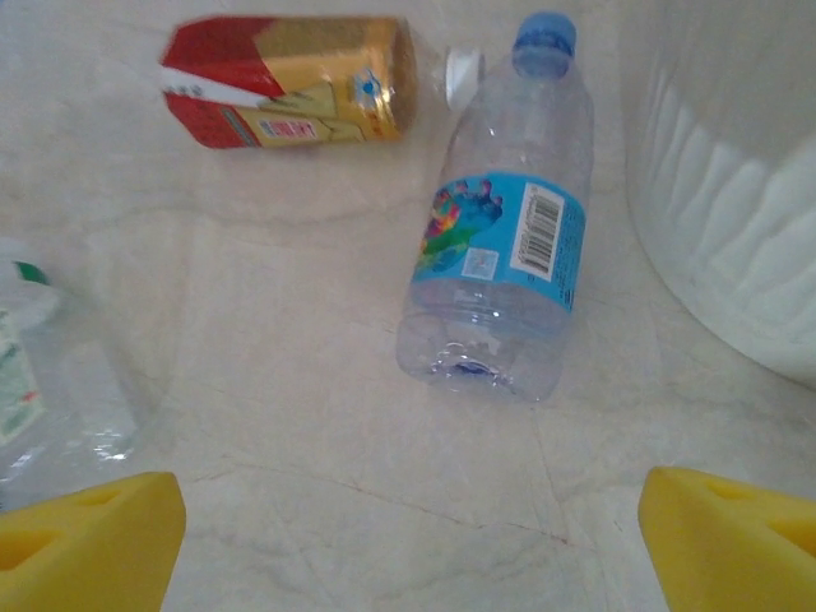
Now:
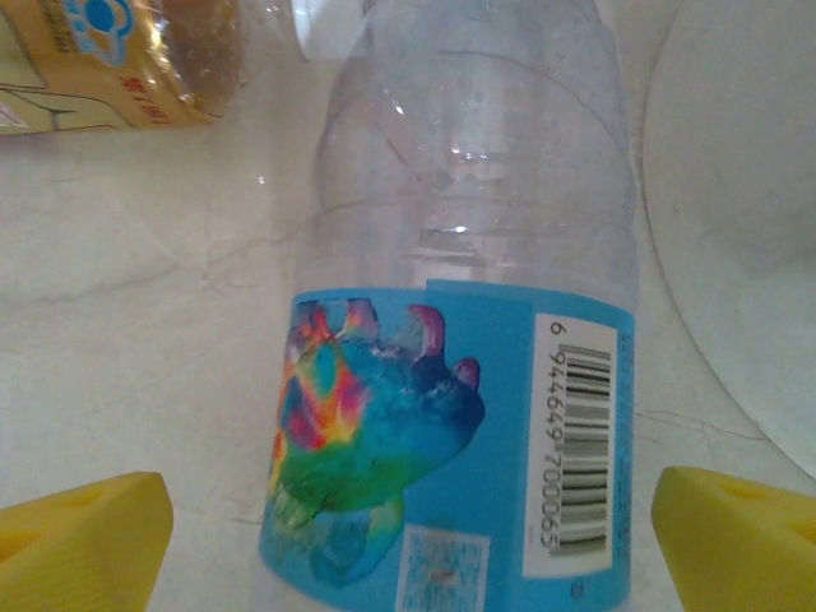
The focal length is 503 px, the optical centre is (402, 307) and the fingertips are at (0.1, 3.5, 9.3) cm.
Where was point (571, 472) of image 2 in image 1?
[534, 238]
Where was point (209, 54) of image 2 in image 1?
[406, 106]
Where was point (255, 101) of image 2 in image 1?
[420, 132]
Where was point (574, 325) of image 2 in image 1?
[542, 189]
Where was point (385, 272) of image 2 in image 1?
[472, 172]
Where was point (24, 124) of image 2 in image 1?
[316, 136]
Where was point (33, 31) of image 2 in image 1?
[340, 93]
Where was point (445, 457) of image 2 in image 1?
[485, 226]
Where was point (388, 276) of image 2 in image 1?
[474, 172]
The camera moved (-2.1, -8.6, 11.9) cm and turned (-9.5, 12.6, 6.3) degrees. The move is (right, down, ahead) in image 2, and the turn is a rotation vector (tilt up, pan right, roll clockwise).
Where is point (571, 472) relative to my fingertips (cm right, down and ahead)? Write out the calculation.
Match in image 1: (534, 238)
Lens distortion: small
Corrected for the turn = (534, 238) rotated by (9.5, -12.6, -6.3) degrees = (410, 145)
Parallax in y = 145 - 472 = -327 px
Pixels from centre = 145 - 307 = -162 px
Depth = (focal length * move down - pixels from centre * move ahead) / parallax = (503 * (-8.6) - (-162) * 11.9) / (-327) = (-4325.8 - (-1927.8)) / (-327) = -2398 / (-327) = 7.3 cm
Right of the camera = (x - centre x) * depth / focal length = (571 - 402) * 7.3 / 503 = 2.5 cm
Down from the camera = (y - centre y) * depth / focal length = (472 - 307) * 7.3 / 503 = 2.4 cm
From the fingertips = (right, down, depth) - fingertips = (2.5, 2.4, 7.3) - (0.1, 3.5, 9.3) = (2.4, -1.1, -2.0) cm
Would the fingertips close on that exact spot? maybe
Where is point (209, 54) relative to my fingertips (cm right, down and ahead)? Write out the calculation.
Match in image 1: (406, 106)
Lens distortion: small
Corrected for the turn = (406, 106) rotated by (9.5, -12.6, -6.3) degrees = (259, 1)
Parallax in y = 1 - 54 = -53 px
Pixels from centre = 1 - 307 = -306 px
Depth = (focal length * move down - pixels from centre * move ahead) / parallax = (503 * (-8.6) - (-306) * 11.9) / (-53) = (-4325.8 - (-3641.4)) / (-53) = -684.4 / (-53) = 12.9 cm
Right of the camera = (x - centre x) * depth / focal length = (209 - 402) * 12.9 / 503 = -4.9 cm
Down from the camera = (y - centre y) * depth / focal length = (54 - 307) * 12.9 / 503 = -6.5 cm
From the fingertips = (right, down, depth) - fingertips = (-4.9, -6.5, 12.9) - (0.1, 3.5, 9.3) = (-5.0, -10.0, 3.6) cm
Would the fingertips close on that exact spot? no
